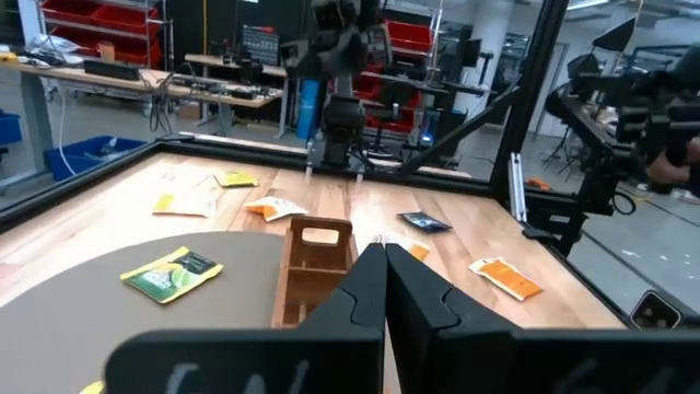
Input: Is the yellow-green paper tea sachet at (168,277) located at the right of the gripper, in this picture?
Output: no
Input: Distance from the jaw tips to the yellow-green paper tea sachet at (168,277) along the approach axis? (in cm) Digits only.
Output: 21.6
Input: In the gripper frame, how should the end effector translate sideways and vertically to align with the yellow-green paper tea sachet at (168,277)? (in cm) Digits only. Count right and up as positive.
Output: [-20.0, -14.3]
